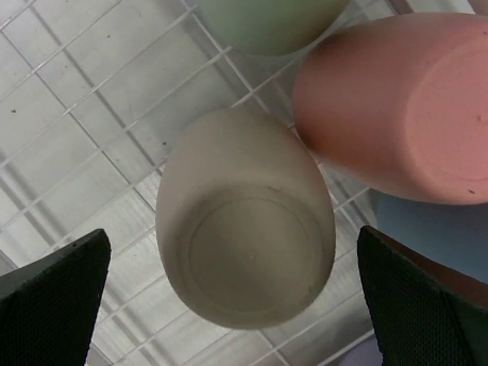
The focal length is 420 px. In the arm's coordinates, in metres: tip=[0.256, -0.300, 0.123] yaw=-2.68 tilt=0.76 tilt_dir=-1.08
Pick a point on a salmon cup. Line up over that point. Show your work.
Salmon cup: pixel (441, 103)
Going straight down, the gripper lands at: (230, 236)
Gap right in the image ≈ 0.061 m
Gap up in the image ≈ 0.044 m
Image right, in the arm's axes = (cos(yaw), sin(yaw)) = (cos(-2.68), sin(-2.68)) = (-0.895, -0.445)
Image up, in the arm's axes = (-sin(yaw), cos(yaw)) = (0.445, -0.895)
Move = gap right × image right + gap up × image up = 0.061 × (-0.895, -0.445) + 0.044 × (0.445, -0.895) = (-0.035, -0.067) m
New position = tip + move = (0.256, -0.300) + (-0.035, -0.067) = (0.221, -0.367) m
Distance to move = √((-0.035)² + (-0.067)²) = 0.076 m
Lined up before the move (within 0.02 m)? 0.076 ≥ 0.02, so no
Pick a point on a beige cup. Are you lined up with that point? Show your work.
Beige cup: pixel (246, 221)
Going straight down, the gripper lands at: (230, 236)
Gap right in the image ≈ 0.007 m
Gap up in the image ≈ 0.011 m
Image right, in the arm's axes = (cos(yaw), sin(yaw)) = (cos(-2.68), sin(-2.68)) = (-0.895, -0.445)
Image up, in the arm's axes = (-sin(yaw), cos(yaw)) = (0.445, -0.895)
Move = gap right × image right + gap up × image up = 0.007 × (-0.895, -0.445) + 0.011 × (0.445, -0.895) = (-0.001, -0.013) m
New position = tip + move = (0.256, -0.300) + (-0.001, -0.013) = (0.255, -0.313) m
Distance to move = √((-0.001)² + (-0.013)²) = 0.013 m
Lined up (within 0.02 m)? 0.013 < 0.02, so yes
